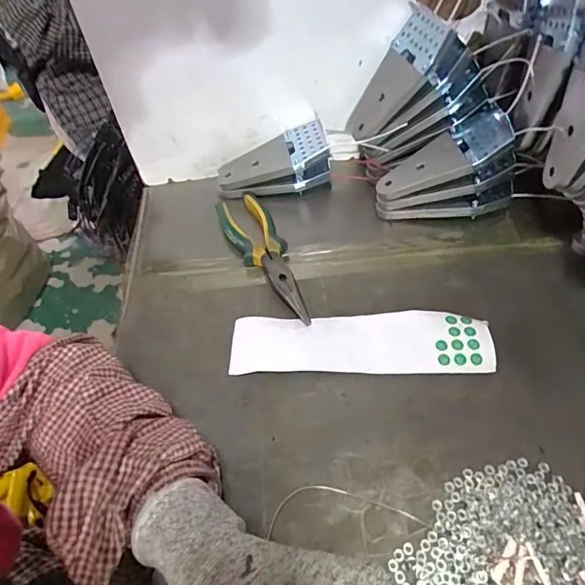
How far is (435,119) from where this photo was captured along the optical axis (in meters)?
0.469

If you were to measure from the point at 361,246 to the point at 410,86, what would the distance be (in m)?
0.165

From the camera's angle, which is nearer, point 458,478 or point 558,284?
point 458,478

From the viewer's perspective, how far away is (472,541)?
28.2 cm

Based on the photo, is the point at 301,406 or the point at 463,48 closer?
the point at 301,406

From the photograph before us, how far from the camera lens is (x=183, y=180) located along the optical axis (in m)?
0.567

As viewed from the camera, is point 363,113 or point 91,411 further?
point 363,113

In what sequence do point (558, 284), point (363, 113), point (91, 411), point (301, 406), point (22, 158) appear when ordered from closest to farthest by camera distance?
point (91, 411), point (301, 406), point (558, 284), point (363, 113), point (22, 158)

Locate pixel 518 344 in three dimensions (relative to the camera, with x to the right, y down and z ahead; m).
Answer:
(0.196, 0.045, 0.380)

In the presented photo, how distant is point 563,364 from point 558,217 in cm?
19.0

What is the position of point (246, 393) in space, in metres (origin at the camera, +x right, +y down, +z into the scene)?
(-0.038, 0.084, 0.365)

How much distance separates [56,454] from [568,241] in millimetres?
494

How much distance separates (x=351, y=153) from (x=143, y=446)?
0.445m

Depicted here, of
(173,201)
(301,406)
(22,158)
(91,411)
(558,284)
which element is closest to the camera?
(91,411)

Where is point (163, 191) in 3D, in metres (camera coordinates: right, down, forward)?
(-0.166, -0.131, 0.566)

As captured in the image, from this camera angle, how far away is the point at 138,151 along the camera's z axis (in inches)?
21.39

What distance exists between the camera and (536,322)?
15.48 inches

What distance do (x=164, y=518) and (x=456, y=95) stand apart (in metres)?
0.456

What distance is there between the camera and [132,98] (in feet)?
1.615

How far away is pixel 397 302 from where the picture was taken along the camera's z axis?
16.35 inches

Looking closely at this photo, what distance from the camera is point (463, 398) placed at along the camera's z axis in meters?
0.349

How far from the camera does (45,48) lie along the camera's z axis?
865 mm

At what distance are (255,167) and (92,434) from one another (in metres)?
0.342
